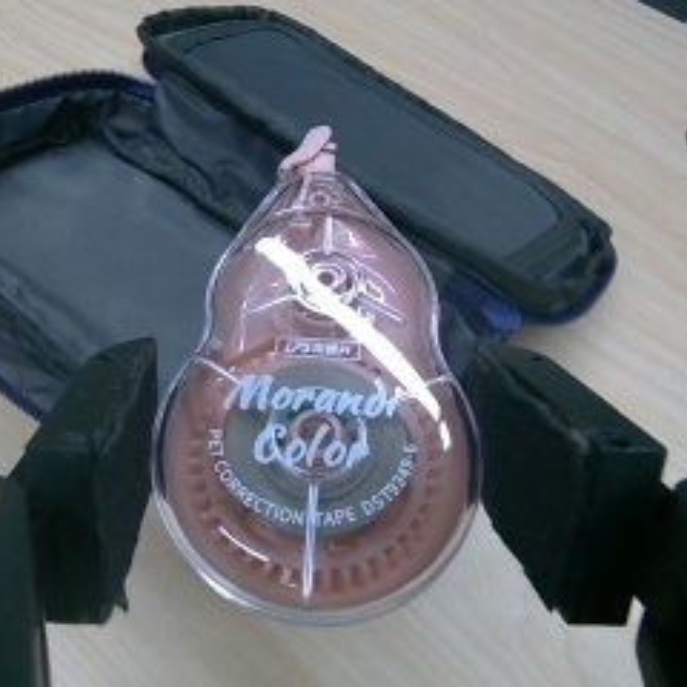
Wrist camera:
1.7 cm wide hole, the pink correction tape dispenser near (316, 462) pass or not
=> No.
